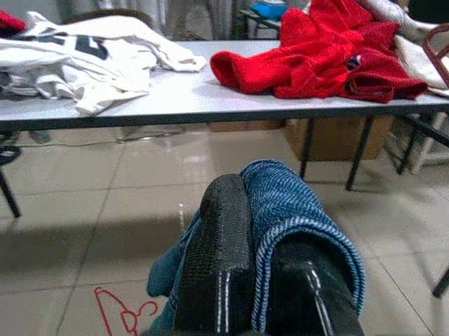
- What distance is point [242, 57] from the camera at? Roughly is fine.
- 51 cm
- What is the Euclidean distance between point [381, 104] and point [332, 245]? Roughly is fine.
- 51 cm
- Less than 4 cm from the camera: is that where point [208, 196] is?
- no
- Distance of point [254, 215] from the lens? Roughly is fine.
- 7 cm
